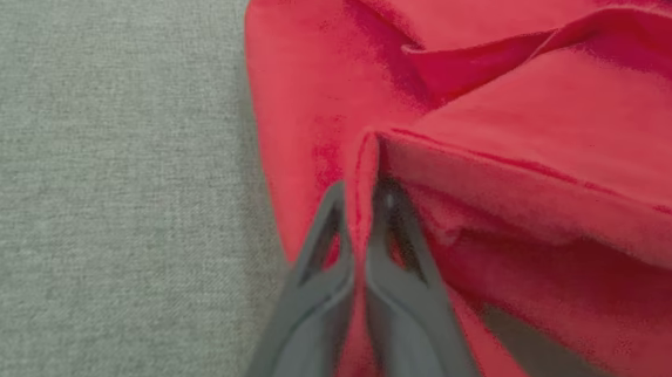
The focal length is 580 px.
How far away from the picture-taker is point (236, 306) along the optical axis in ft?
0.514

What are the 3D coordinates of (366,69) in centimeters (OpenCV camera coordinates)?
(1.0, -3.9, 18.5)

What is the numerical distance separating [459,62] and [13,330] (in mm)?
144

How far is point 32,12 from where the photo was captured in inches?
9.21

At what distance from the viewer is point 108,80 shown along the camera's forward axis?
0.209 m

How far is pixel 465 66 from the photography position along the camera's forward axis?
0.175 metres

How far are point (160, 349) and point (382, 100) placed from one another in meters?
0.095

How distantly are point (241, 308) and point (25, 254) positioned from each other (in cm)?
6.1

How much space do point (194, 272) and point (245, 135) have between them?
0.190ft

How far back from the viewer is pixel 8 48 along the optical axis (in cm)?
21.3

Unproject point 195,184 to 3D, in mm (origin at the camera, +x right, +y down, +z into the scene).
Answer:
(-44, -1, 182)

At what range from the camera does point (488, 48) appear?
173 mm

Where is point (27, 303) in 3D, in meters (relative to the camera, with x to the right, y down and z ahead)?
(-0.080, 0.030, 0.148)

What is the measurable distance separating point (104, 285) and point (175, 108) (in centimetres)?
7.4

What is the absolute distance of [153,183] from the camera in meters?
0.180

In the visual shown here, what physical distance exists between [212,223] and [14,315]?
0.057 m

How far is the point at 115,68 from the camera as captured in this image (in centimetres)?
21.5

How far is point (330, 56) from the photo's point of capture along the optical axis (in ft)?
0.613
